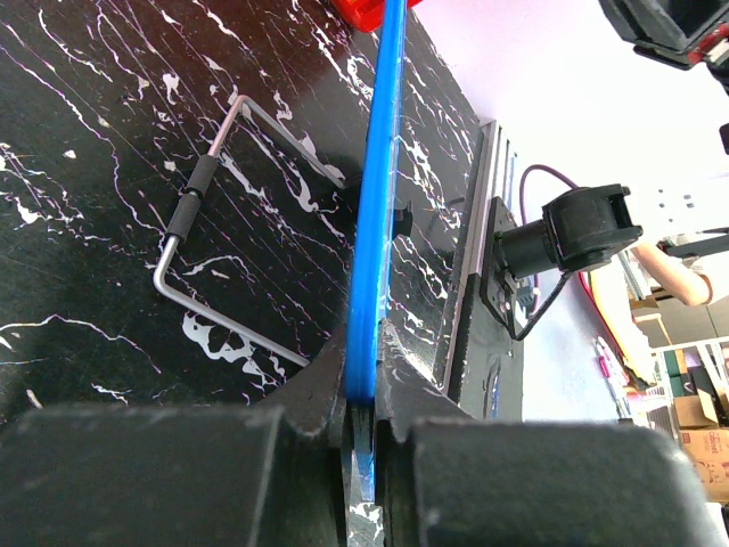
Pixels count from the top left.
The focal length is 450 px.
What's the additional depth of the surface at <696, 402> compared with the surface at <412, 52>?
Approximately 212.6 cm.
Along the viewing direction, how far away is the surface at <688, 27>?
Approximately 21.6 cm.
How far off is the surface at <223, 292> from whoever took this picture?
Approximately 25.0 cm.
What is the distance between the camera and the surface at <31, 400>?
Approximately 17.0 cm.
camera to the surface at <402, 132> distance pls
Approximately 47.3 cm.
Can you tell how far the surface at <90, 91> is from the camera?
Approximately 22.3 cm.
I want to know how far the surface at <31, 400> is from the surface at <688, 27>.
Approximately 33.8 cm.
